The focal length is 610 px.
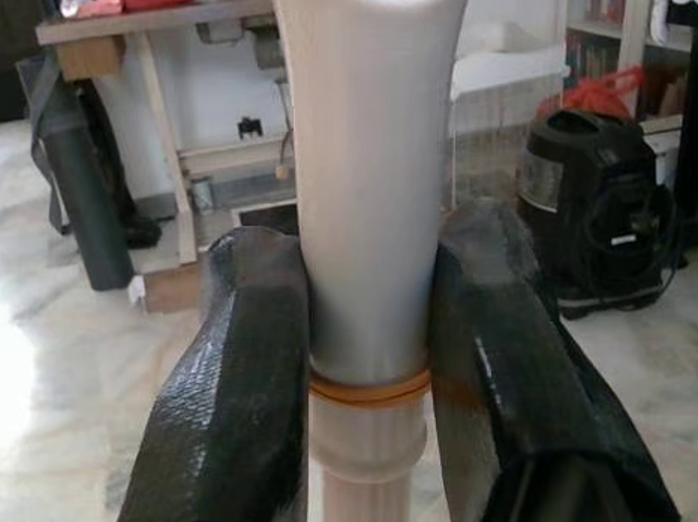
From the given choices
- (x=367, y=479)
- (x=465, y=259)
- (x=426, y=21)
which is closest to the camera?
(x=426, y=21)

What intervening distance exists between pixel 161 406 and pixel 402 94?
0.046m

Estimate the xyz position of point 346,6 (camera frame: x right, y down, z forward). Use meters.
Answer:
(0.000, -0.027, 0.064)

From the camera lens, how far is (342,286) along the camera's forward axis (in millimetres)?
86

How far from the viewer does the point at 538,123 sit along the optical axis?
1.379 metres

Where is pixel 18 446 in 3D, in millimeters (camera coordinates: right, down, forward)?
(-645, 363, 1186)

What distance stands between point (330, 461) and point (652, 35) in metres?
1.467

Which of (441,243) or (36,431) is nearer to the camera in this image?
(441,243)

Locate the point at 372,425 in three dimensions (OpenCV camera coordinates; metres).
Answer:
(0.004, 0.026, 0.100)

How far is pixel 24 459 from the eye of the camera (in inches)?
45.50

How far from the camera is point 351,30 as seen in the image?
0.066 metres

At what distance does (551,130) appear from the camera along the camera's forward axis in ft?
4.390

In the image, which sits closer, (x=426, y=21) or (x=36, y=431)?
(x=426, y=21)

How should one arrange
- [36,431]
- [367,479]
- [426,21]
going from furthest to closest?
[36,431]
[367,479]
[426,21]

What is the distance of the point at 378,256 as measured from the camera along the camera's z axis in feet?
0.270

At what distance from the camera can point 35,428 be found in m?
1.223

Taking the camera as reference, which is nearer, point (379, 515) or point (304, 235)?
point (304, 235)

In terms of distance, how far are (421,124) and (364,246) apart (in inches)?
0.68

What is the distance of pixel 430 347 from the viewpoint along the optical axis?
0.095 metres

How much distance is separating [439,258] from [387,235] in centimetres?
1.5

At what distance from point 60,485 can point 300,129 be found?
121.8 cm

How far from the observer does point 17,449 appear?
1179 millimetres
